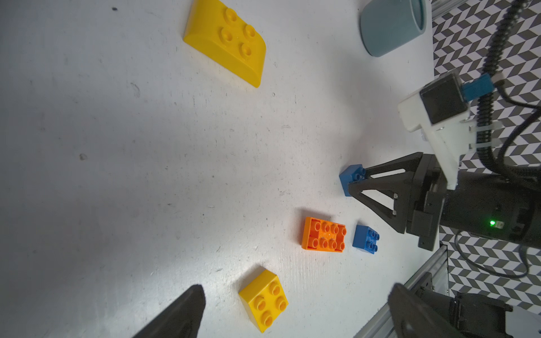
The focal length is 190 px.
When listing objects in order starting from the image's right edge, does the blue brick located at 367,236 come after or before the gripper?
before
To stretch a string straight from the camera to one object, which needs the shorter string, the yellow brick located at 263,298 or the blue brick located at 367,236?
the yellow brick
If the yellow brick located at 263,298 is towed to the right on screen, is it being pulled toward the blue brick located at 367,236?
yes
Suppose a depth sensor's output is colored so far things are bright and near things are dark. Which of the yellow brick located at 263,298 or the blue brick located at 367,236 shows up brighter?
the blue brick
